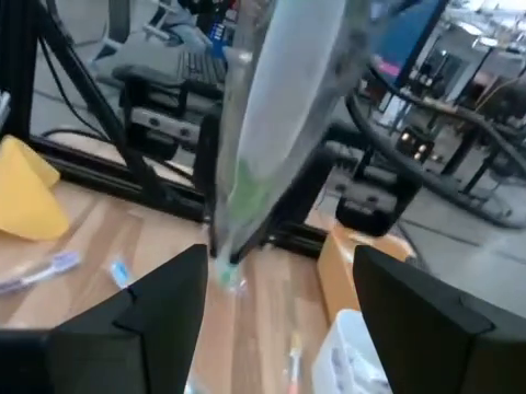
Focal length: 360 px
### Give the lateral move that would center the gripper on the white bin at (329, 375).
right: 7.2 centimetres

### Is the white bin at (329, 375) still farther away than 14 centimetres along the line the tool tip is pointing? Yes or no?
yes

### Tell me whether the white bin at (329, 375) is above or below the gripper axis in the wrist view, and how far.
down: 23.9 centimetres

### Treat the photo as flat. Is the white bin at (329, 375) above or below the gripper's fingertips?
below

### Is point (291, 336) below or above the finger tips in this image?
below

